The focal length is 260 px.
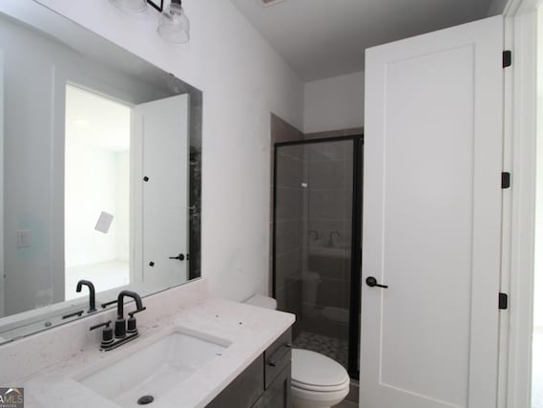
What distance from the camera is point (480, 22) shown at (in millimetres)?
1408

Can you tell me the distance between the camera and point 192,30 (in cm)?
140

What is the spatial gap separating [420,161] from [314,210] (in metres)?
0.97

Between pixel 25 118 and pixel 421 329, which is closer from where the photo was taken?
pixel 25 118

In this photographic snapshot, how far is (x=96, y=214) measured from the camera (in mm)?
1025

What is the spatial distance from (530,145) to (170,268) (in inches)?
74.3

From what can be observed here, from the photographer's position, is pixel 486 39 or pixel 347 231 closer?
pixel 486 39

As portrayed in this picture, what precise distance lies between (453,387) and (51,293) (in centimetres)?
199

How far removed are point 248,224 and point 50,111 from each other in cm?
130

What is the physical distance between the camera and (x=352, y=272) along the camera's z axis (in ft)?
6.51

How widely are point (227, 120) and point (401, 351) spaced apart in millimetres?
1774

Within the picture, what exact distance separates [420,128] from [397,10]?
2.91 feet

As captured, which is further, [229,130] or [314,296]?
[314,296]

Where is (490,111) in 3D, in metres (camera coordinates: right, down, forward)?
(1.14, -0.48, 1.38)

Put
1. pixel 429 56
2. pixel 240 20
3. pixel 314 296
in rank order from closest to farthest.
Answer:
pixel 429 56
pixel 240 20
pixel 314 296

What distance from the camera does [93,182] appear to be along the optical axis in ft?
3.32

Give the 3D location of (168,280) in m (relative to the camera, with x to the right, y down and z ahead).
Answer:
(-0.51, 0.38, 1.29)

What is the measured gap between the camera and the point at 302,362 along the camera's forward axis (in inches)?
61.9

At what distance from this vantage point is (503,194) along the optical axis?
1.37 m

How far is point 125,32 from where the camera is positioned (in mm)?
1071

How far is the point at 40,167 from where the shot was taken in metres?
0.86

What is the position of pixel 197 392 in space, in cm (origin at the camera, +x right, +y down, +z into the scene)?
(-20, 51, 70)

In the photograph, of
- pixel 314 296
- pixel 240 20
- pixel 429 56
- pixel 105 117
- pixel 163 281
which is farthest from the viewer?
pixel 314 296
